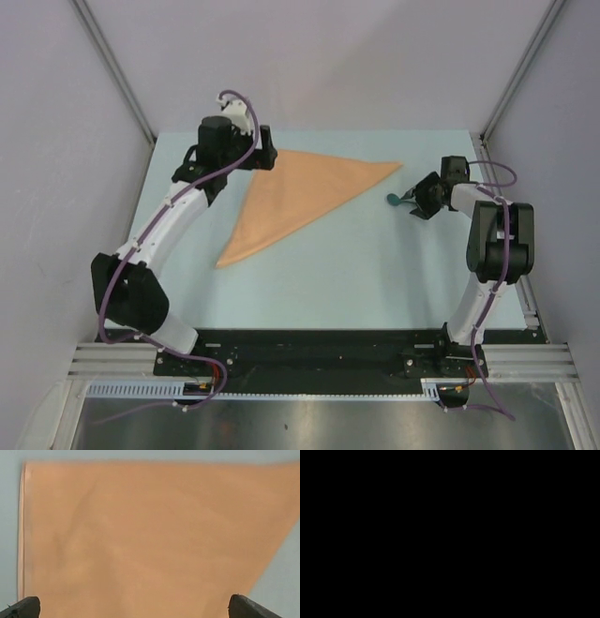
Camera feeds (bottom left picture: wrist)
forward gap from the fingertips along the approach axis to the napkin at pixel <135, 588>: 16 cm
